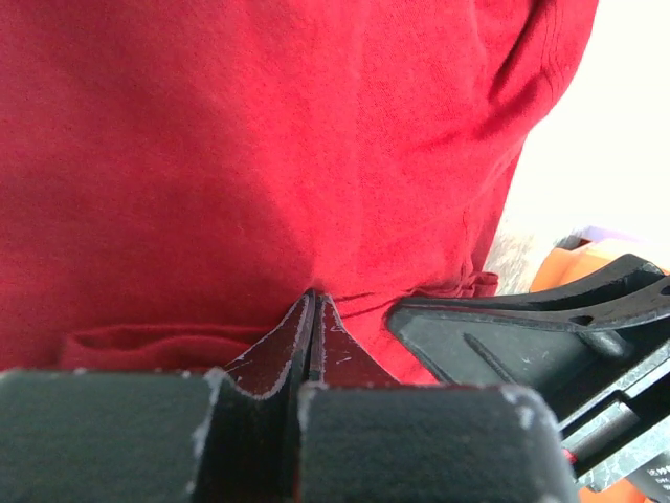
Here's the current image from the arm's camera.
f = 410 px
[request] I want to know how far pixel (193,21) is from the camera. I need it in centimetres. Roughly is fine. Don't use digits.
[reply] nine centimetres
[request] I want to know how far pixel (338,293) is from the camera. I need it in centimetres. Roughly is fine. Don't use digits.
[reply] sixteen centimetres
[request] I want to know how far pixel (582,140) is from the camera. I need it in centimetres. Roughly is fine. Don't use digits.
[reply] thirty-eight centimetres
